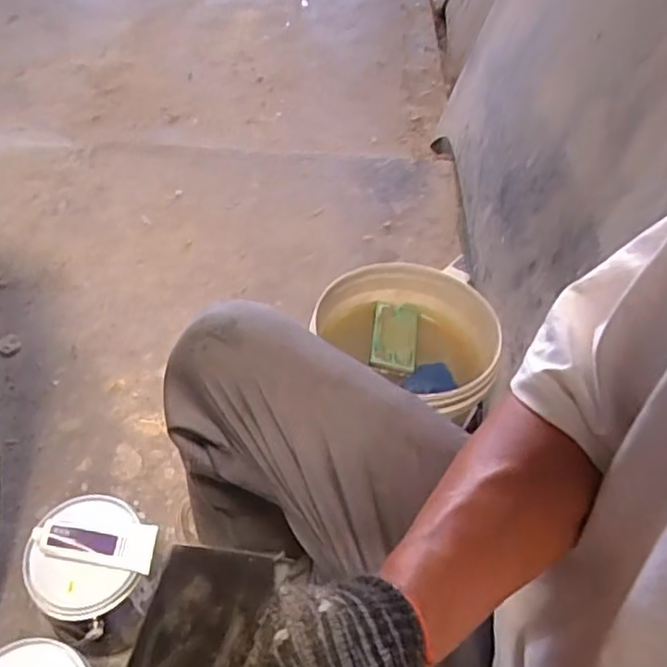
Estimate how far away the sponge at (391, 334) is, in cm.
95.2
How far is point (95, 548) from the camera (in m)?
0.70
